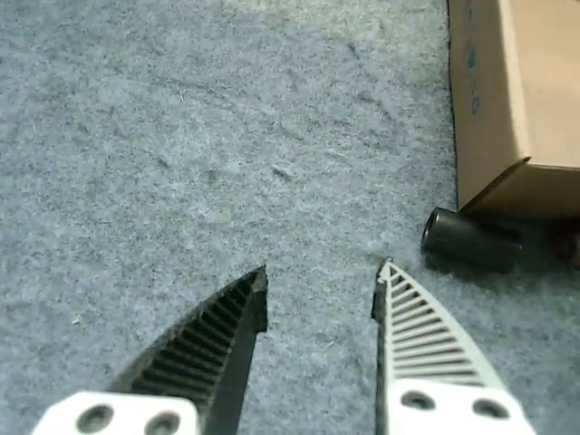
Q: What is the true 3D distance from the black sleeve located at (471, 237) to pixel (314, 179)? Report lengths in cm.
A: ~7.0 centimetres
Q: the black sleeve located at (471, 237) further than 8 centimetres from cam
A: yes
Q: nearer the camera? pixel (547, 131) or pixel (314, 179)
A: pixel (547, 131)
